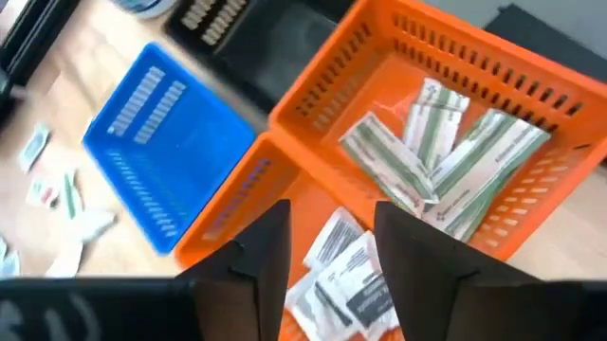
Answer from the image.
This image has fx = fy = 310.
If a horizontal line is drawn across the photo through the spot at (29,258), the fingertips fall above it.
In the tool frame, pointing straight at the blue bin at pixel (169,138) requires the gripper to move down.
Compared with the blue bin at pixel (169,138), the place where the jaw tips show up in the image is lower.
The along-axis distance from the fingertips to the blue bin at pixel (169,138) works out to 0.203 m.
